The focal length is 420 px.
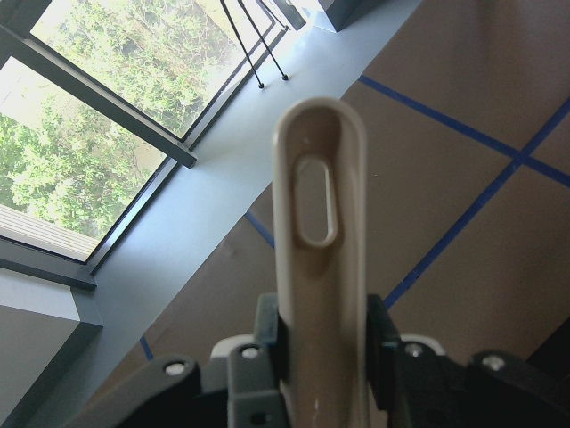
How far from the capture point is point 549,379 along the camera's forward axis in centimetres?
9.6

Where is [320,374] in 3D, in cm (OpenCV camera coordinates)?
(1.0, 5.5, 14.2)

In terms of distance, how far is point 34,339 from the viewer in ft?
6.108

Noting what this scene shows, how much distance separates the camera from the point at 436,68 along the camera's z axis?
1.608 feet

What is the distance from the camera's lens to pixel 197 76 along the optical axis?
6.498ft

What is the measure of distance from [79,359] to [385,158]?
6.778 feet

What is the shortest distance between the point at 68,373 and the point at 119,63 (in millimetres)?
1490

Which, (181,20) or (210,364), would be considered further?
(181,20)

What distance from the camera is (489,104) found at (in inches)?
17.21

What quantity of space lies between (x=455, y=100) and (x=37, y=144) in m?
1.856

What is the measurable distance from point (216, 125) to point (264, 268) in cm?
167.3

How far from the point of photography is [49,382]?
2.040 meters

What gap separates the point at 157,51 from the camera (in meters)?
1.819

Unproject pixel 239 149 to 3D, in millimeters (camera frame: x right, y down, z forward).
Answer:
(-243, -291, 1915)

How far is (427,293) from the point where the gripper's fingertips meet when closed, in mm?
272

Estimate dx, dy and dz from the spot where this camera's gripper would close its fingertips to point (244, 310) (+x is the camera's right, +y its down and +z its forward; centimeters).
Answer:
(-7.0, 8.3, 35.6)

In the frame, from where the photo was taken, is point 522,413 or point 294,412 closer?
point 522,413

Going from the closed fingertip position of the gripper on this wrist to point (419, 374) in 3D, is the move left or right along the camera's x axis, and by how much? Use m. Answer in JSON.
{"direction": "right", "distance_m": 0.018}

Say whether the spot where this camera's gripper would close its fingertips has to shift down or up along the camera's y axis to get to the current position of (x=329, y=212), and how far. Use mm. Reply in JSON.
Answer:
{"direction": "up", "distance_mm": 39}

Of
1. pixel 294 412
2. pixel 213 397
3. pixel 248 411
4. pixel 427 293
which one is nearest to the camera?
pixel 248 411

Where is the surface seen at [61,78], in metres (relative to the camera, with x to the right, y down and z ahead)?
(-0.898, -0.519, 1.612)

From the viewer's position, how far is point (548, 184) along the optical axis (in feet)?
1.236

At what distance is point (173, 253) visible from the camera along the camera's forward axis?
1.906 metres

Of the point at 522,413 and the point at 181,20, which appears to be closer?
the point at 522,413

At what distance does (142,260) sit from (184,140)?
2.083ft

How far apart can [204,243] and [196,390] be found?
174.9 centimetres

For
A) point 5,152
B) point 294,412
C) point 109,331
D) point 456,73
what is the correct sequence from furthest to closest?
point 109,331 → point 5,152 → point 456,73 → point 294,412
